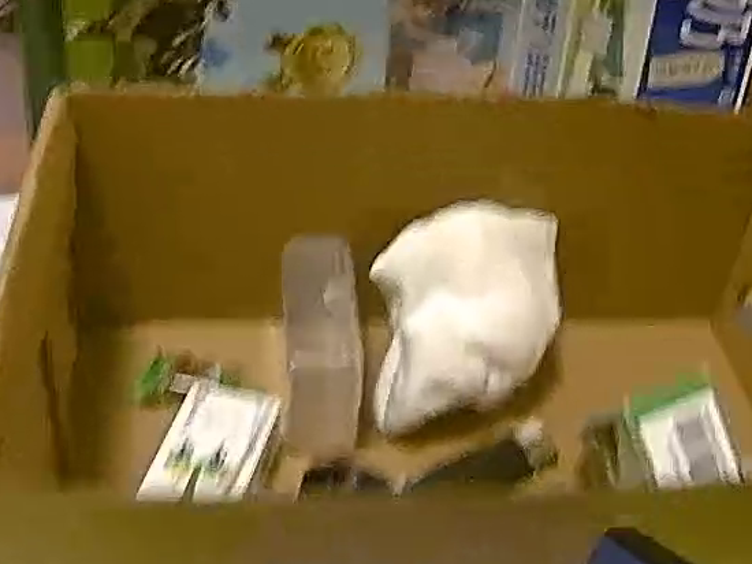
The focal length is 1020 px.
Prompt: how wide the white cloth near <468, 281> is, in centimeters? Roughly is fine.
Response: 8cm

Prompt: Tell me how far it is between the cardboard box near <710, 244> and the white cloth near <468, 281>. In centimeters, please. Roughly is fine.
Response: 15cm

